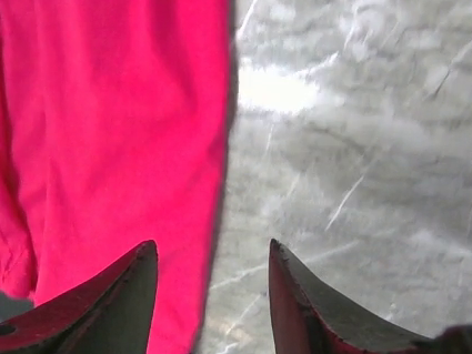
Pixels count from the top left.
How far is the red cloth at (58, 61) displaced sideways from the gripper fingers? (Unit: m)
left 0.08 m
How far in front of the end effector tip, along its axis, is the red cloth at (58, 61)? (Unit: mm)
99 mm
